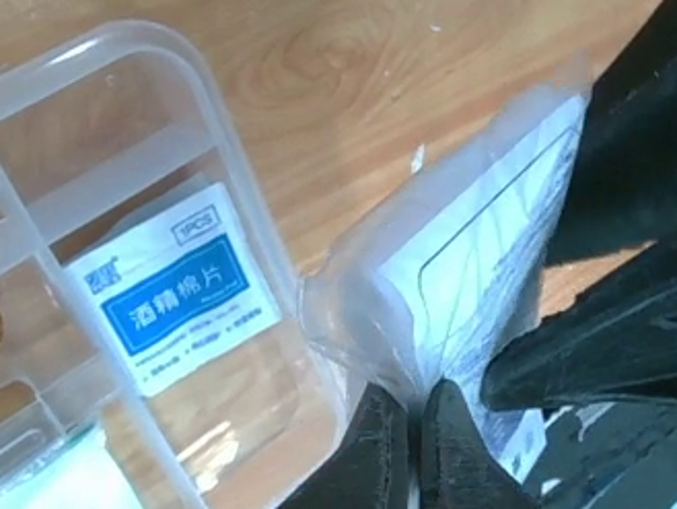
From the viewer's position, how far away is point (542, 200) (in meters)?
0.15

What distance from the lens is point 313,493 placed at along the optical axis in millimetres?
93

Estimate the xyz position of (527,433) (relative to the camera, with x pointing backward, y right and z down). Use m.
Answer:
(-0.192, 0.042, 0.039)

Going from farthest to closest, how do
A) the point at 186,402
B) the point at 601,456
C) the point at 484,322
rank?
the point at 601,456 → the point at 186,402 → the point at 484,322

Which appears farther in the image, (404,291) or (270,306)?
(270,306)

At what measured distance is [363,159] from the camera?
0.990ft

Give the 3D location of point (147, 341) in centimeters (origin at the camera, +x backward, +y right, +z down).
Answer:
(-25.8, -5.3, 2.5)

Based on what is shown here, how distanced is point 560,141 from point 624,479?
1.110 ft

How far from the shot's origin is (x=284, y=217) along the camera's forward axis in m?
0.29

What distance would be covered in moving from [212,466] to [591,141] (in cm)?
18.0

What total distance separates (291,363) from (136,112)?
0.337ft

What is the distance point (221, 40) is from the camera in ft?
0.86

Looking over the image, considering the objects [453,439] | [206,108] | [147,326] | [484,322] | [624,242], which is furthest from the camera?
[147,326]

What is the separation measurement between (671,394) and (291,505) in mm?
117

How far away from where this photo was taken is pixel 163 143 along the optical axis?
24.9 cm

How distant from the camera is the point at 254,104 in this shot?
27.3 cm

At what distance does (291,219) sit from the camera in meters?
0.29

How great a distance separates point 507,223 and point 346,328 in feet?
0.12

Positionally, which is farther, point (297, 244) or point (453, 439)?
point (297, 244)

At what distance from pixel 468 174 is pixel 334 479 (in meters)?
0.06

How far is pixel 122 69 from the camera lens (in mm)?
242

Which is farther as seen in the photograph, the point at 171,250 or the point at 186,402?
the point at 186,402

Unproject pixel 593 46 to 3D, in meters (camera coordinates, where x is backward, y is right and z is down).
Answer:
(-0.352, 0.103, -0.083)
